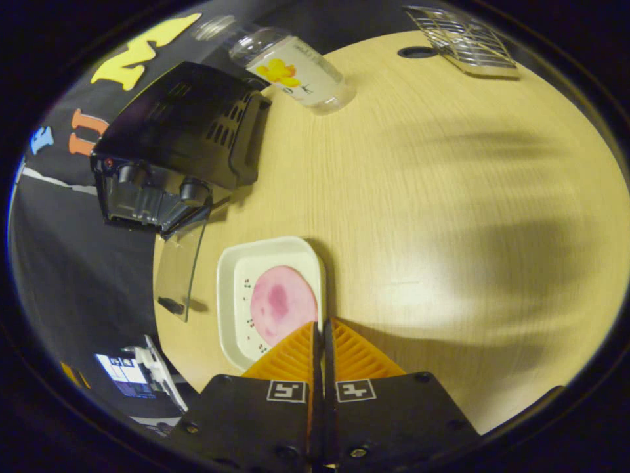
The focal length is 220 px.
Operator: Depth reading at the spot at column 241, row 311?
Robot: 0.195 m.
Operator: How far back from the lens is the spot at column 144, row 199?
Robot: 0.348 m.
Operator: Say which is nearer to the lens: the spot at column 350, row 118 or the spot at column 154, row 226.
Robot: The spot at column 350, row 118.
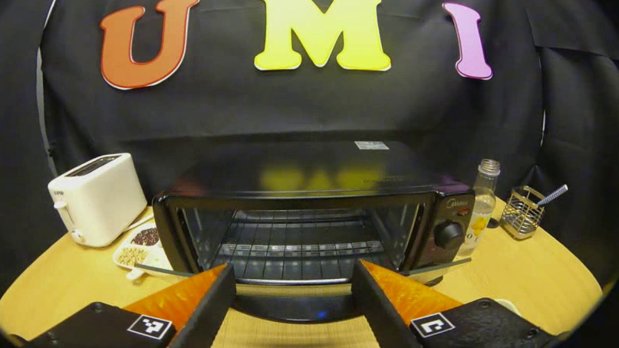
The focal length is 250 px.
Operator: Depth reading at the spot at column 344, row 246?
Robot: 0.329 m.
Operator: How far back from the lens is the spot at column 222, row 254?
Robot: 0.304 m.
